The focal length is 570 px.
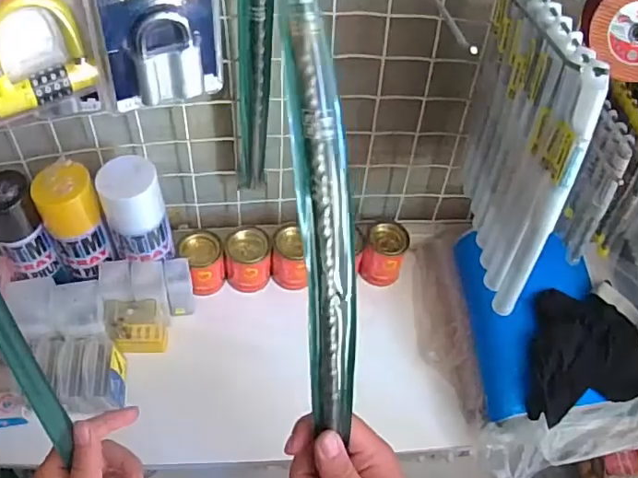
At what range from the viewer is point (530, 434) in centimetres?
60.8

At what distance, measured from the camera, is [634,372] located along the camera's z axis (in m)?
0.62

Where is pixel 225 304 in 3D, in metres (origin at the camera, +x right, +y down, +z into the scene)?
(-0.116, 0.082, 0.698)

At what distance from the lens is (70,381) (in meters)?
0.56

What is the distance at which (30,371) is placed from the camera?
1.101 ft

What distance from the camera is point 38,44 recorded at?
37.3cm

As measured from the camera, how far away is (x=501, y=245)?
1.749 ft

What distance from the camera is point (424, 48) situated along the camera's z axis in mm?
569

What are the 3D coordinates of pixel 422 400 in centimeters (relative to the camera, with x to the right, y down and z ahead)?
(12.9, 18.5, 65.7)

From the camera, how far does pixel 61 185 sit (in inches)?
20.91

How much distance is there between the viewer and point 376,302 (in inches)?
28.59
